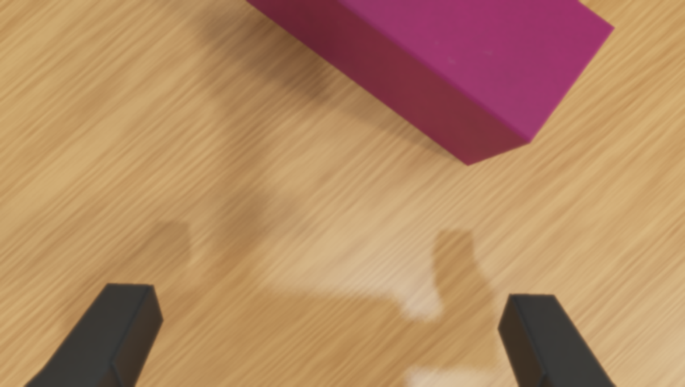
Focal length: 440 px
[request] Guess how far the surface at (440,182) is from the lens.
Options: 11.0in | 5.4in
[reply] 5.4in
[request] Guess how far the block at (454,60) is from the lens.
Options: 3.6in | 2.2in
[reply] 3.6in
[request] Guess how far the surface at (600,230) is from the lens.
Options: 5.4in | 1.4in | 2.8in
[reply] 5.4in
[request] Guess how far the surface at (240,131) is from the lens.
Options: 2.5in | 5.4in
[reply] 5.4in
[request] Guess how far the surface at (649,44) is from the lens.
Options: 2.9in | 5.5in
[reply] 5.5in
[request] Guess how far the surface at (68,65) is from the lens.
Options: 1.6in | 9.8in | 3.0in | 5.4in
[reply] 5.4in
